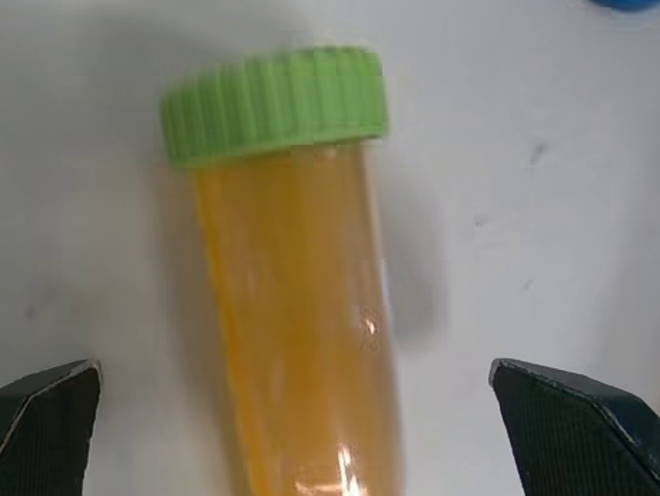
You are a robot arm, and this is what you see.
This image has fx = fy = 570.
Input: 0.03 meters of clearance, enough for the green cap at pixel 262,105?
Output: Yep
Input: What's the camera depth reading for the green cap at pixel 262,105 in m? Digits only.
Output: 0.079
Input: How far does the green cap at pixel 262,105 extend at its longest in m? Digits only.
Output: 0.034
